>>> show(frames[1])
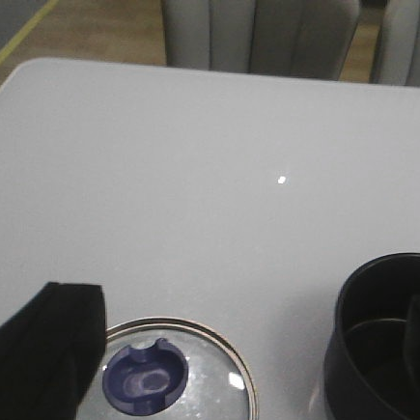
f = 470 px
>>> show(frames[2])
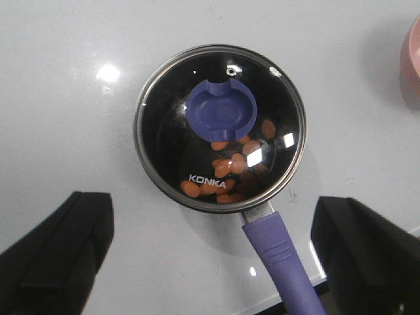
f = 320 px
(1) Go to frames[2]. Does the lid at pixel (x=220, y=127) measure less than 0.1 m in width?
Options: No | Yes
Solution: No
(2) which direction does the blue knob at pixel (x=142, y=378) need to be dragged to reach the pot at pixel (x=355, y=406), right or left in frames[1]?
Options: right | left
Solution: right
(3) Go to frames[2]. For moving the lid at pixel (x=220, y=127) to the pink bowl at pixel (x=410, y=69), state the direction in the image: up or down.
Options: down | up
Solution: up
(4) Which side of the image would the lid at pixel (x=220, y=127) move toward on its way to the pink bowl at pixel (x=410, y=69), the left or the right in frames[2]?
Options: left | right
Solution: right
